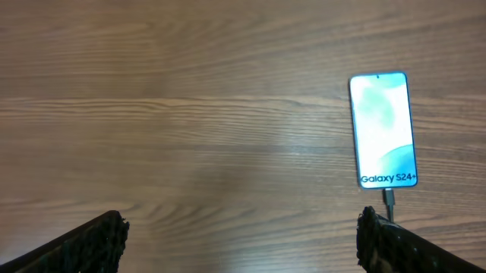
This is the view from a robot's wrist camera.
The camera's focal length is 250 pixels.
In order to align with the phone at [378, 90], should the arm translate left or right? Right
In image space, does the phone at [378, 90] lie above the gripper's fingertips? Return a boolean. True
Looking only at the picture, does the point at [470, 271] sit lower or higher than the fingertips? Lower
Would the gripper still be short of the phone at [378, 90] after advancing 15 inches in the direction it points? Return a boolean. False
